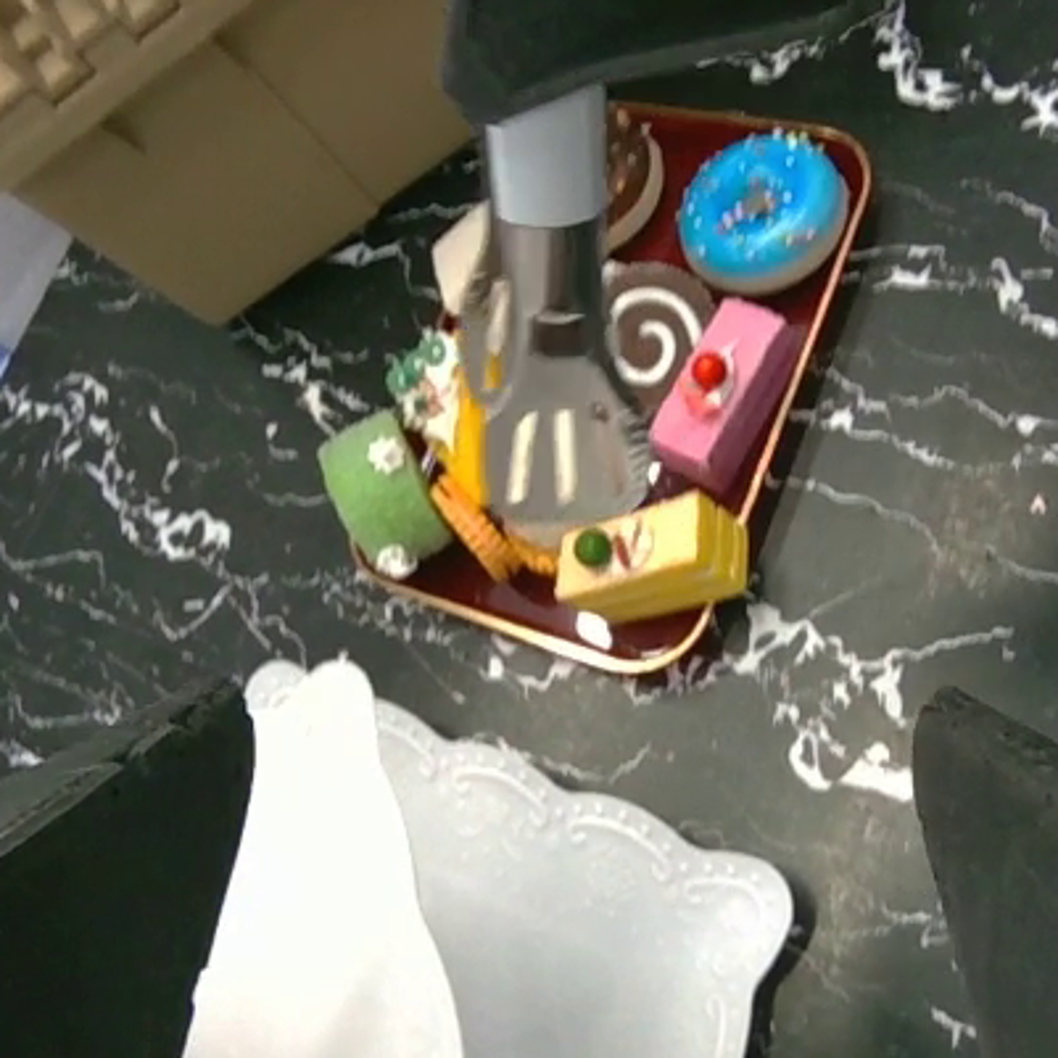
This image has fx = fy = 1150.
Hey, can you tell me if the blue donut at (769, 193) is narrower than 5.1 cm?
no
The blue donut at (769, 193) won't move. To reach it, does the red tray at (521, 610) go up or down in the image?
up
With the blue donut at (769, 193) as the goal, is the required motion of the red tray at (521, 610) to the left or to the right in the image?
right
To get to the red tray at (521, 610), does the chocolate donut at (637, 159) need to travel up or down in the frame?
down
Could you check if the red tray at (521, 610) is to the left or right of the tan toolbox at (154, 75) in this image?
right
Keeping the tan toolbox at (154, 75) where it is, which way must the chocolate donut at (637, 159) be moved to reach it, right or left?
left
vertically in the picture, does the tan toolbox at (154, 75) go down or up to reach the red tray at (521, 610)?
down
